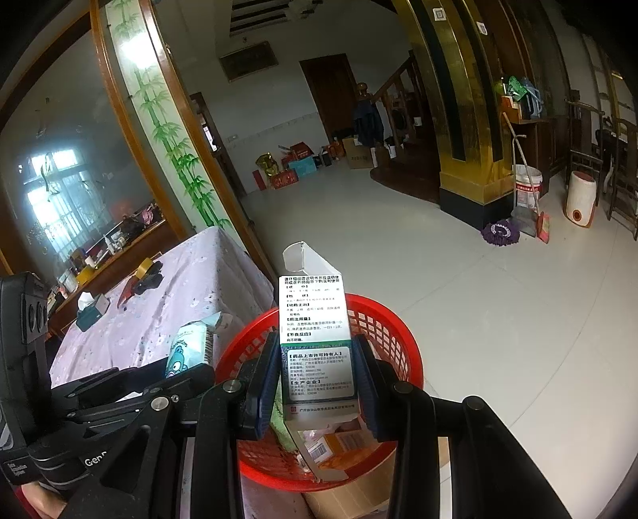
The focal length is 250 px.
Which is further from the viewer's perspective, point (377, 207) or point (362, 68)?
point (362, 68)

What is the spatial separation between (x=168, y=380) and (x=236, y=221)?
0.980m

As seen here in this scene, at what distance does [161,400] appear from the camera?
63mm

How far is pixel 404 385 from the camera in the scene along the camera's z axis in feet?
0.243

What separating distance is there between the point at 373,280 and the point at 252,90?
402.1 cm

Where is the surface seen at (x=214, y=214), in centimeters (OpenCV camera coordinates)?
(-48.7, -29.9, 109.6)

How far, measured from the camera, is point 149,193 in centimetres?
90.2

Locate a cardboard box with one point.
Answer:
(359, 499)

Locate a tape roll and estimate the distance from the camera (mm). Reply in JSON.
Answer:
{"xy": [146, 268], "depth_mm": 638}

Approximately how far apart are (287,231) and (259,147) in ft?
7.973

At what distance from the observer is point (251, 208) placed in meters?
3.490

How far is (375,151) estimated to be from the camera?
110.46 inches

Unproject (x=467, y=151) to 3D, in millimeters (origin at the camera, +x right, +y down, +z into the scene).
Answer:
(1006, -816, 1227)

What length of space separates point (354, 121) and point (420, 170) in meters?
0.973

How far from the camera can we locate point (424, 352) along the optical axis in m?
0.985

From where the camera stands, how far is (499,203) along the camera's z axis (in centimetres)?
133.1

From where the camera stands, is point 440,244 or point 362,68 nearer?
point 440,244

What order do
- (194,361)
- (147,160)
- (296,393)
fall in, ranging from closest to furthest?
(296,393) → (194,361) → (147,160)

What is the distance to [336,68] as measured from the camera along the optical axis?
3392 millimetres

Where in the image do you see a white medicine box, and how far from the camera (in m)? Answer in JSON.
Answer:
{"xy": [315, 339], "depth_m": 0.113}

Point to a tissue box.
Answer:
(92, 311)
